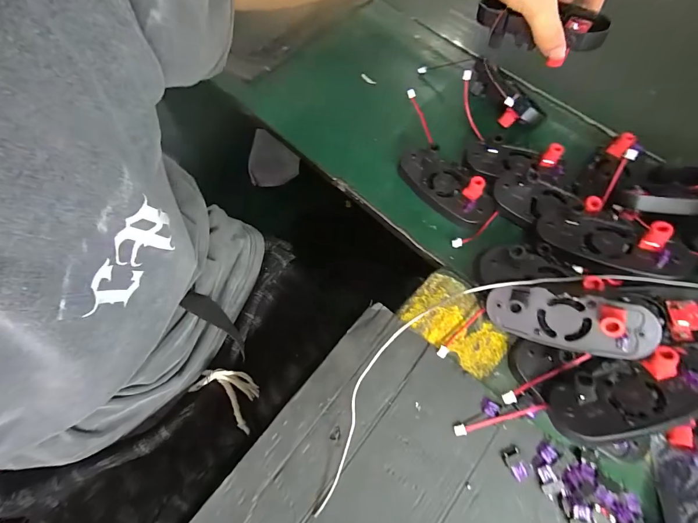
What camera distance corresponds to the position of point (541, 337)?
28.9 centimetres

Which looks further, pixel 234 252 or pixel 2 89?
pixel 234 252

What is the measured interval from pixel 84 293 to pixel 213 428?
0.791 feet

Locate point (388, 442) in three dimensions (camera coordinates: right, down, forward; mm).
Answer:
(33, 149, 286)

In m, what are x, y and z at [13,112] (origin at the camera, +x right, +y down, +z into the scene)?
(-0.128, -0.057, 0.132)

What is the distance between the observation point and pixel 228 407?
1.277 feet

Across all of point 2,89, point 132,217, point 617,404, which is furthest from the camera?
point 617,404

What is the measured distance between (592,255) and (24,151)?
0.387m

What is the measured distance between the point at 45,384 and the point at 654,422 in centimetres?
42.1

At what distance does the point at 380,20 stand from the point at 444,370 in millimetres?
505

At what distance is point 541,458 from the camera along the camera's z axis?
27.7cm

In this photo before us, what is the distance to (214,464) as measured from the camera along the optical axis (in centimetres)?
37.5

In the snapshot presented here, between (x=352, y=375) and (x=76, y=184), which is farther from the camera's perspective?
(x=352, y=375)

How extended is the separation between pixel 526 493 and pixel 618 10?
0.813m

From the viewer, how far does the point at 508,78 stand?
464 millimetres

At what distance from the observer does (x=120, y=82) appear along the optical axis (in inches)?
6.94

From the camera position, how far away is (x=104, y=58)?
16.1 centimetres

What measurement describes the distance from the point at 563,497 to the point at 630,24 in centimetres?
80.4

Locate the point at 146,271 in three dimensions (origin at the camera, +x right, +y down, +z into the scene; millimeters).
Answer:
(-147, 7, 253)

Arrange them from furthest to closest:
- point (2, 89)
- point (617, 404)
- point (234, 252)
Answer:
point (234, 252), point (617, 404), point (2, 89)

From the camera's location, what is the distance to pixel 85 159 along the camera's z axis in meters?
0.165

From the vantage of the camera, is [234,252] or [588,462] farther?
[234,252]

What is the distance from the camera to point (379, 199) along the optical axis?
0.385 m
